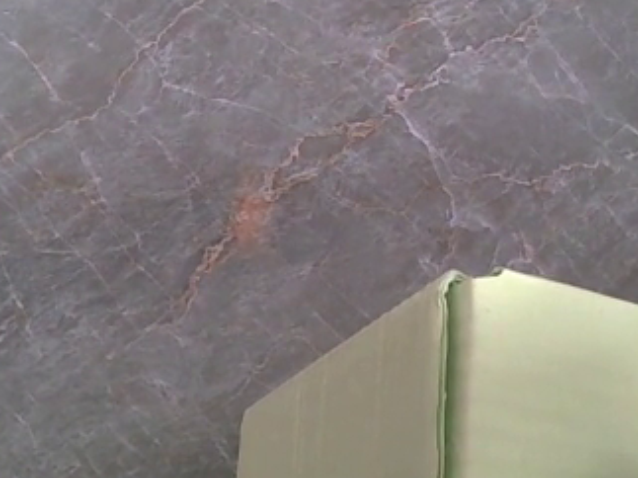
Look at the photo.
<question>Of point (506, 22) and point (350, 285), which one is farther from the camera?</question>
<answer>My answer is point (506, 22).</answer>
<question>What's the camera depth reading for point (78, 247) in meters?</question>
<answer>About 0.190 meters from the camera.</answer>
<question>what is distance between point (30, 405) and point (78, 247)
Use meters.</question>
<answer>I'd say 0.039 meters.</answer>
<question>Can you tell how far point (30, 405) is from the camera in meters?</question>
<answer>0.173 meters from the camera.</answer>
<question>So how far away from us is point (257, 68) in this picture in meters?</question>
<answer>The depth is 0.227 meters.</answer>
